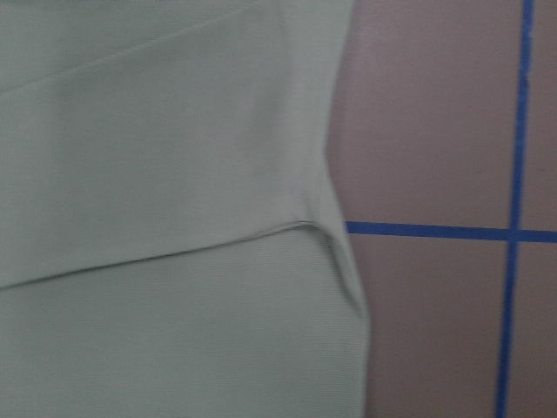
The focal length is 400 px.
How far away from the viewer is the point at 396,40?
13.25 inches

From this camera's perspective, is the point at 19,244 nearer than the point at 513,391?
Yes

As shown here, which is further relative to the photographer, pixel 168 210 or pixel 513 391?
pixel 513 391

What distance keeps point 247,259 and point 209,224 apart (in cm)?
4.1

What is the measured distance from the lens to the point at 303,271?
0.33m

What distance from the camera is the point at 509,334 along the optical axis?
338 mm

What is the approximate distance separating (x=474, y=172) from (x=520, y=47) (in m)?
0.12

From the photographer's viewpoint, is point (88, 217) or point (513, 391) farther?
point (513, 391)

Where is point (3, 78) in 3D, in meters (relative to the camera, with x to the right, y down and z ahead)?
(-0.214, -0.100, 0.311)

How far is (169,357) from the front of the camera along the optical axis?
31.6 cm

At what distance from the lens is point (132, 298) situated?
1.036 feet

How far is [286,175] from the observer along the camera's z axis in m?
0.32

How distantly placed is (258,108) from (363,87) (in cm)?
9.0

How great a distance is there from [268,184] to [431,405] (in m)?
0.23

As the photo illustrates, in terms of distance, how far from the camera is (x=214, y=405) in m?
0.32

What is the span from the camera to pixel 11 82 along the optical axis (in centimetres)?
31.1

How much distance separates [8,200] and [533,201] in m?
0.43

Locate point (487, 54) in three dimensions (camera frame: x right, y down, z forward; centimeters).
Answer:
(17.7, -13.0, 34.1)

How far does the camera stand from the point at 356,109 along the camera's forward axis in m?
0.33

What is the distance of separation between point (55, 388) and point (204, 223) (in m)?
0.17

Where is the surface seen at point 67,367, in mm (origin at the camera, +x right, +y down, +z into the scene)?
(-165, 124, 312)
